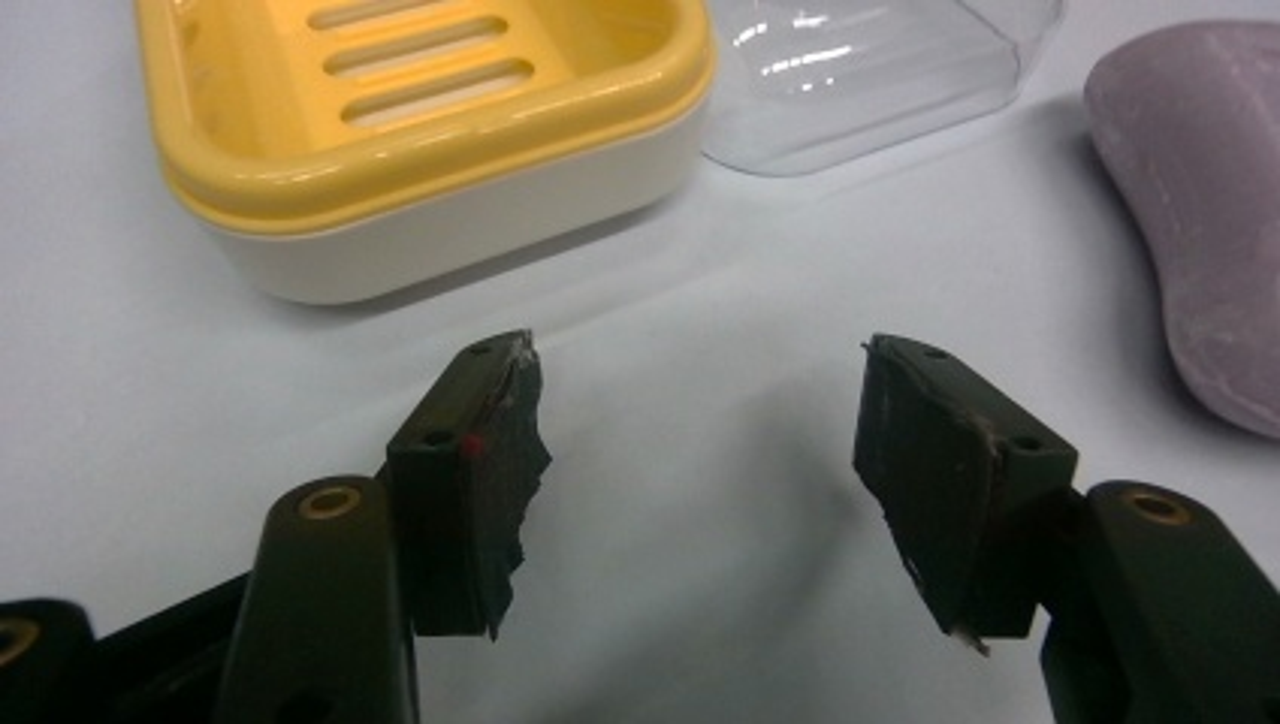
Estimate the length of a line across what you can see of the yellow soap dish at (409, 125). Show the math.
True size ~ 8.4 cm
Opposite edges: (158, 152), (695, 152)
Size in the image = 695 - 158 = 537 px
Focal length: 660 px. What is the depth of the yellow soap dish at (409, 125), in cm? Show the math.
Distance = focal length * true size / size in the image = 660 * 8.4 / 537 = 10.3 cm
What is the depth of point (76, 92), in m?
0.154
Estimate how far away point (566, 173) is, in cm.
11.0
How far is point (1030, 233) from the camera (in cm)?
14.1
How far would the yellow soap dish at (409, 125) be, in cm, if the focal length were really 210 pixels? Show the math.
Distance = focal length * true size / size in the image = 210 * 8.4 / 537 = 3.3 cm
